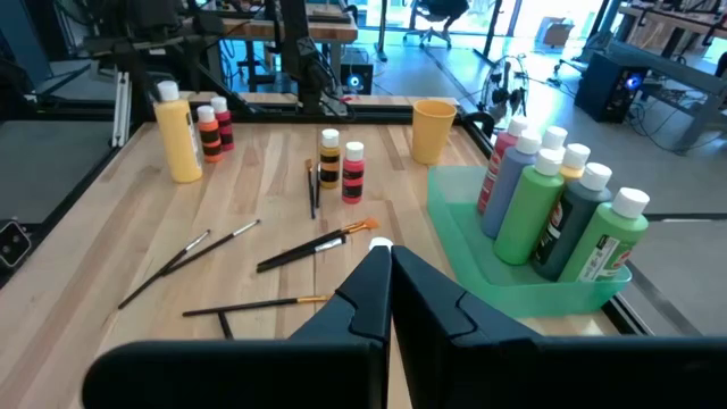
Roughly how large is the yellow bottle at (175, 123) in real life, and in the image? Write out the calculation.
Actual size ≈ 16.1 cm
Edges: (165, 80), (190, 181)
Size in pixels = sqrt((190 - 165)^2 + (181 - 80)^2) = 104 px
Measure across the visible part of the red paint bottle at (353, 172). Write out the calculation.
Actual size ≈ 10.0 cm
Edges: (351, 203), (355, 142)
Size in pixels = sqrt((355 - 351)^2 + (203 - 142)^2) = 61 px
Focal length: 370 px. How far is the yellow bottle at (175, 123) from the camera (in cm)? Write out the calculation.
Depth = focal length * actual size / size in pixels = 370 * 16.1 / 104 = 57.3 cm
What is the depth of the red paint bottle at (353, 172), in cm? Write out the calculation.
Depth = focal length * actual size / size in pixels = 370 * 10.0 / 61 = 60.7 cm
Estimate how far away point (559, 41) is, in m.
4.588
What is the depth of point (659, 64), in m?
2.763
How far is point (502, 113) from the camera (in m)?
2.433
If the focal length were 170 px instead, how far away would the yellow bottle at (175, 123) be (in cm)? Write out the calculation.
Depth = focal length * actual size / size in pixels = 170 * 16.1 / 104 = 26.3 cm
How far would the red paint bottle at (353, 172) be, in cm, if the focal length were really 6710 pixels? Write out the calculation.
Depth = focal length * actual size / size in pixels = 6710 * 10.0 / 61 = 1100.0 cm
